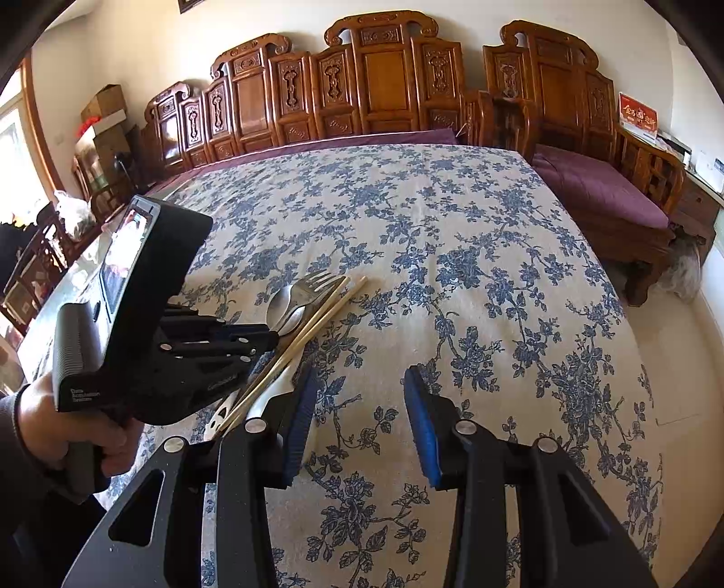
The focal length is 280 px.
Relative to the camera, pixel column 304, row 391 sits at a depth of 9.5cm.
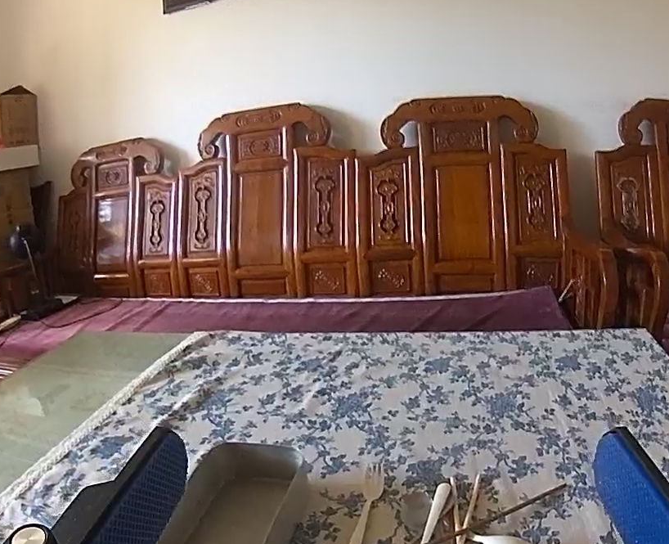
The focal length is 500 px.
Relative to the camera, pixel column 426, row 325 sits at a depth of 133.3cm.
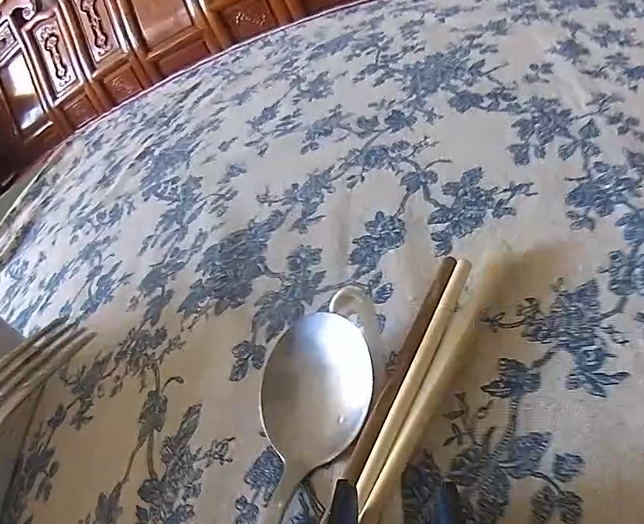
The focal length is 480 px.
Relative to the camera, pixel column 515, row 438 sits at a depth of 12.2cm.
